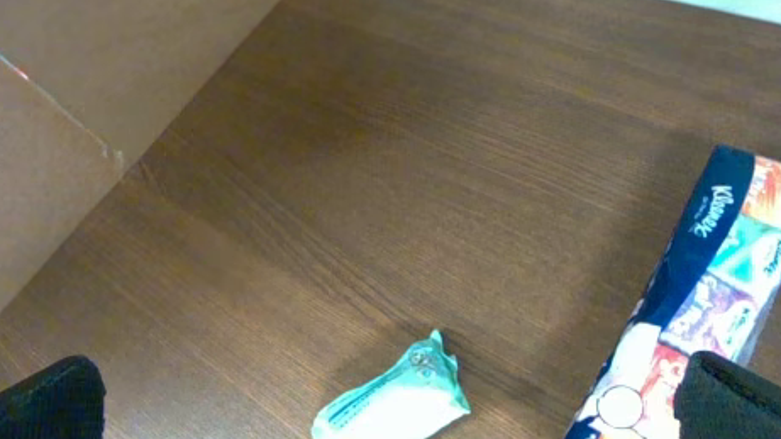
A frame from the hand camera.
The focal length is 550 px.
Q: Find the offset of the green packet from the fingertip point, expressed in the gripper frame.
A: The fingertips need to go 17 mm left, 228 mm down and 196 mm forward.
